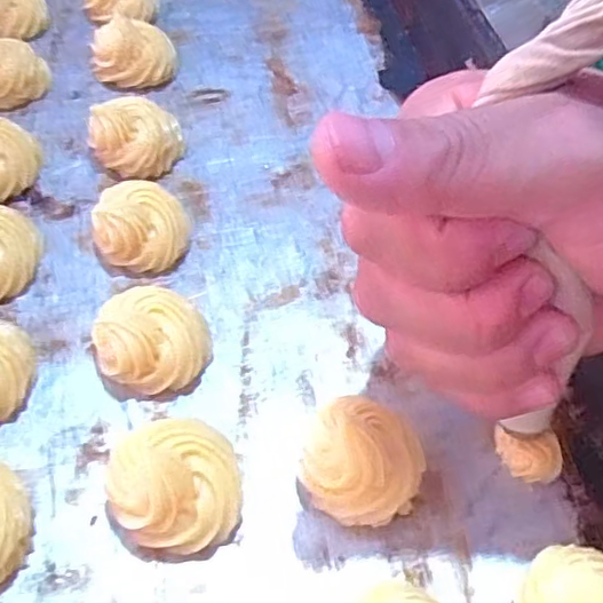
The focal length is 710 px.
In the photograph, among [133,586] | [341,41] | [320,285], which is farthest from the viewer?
[341,41]

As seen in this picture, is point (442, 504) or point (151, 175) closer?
point (442, 504)

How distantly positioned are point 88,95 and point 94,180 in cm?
6.1

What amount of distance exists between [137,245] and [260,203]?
0.199 feet

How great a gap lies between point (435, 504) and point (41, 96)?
263 mm

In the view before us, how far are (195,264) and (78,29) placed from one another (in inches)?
7.31

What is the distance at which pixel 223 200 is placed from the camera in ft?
1.006

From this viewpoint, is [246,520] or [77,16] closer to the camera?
[246,520]

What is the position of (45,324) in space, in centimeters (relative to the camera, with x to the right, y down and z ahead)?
(-9.6, 0.9, 26.3)

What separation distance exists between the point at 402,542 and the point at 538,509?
0.147 ft

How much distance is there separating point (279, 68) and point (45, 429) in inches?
8.74

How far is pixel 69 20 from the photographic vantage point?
38.8 cm

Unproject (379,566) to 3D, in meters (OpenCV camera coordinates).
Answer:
(0.023, 0.078, 0.210)

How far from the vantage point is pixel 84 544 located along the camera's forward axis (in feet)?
0.698

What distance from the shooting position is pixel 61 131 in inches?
13.03

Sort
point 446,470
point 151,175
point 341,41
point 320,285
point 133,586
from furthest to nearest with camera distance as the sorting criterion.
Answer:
point 341,41, point 151,175, point 320,285, point 446,470, point 133,586

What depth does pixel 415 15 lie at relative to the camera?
381 millimetres

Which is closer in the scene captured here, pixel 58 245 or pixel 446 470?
pixel 446 470

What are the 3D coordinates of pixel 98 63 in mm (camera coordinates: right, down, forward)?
(-101, -119, 349)

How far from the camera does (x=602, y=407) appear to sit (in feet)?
0.770

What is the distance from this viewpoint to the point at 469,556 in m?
0.213

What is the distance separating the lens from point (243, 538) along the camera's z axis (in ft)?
0.707

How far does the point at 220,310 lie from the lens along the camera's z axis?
26.8 centimetres
